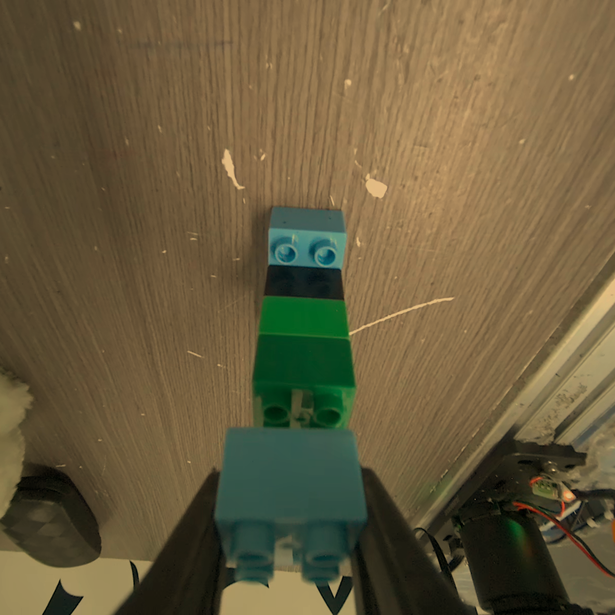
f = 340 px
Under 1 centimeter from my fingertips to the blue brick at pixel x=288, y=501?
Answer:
No.
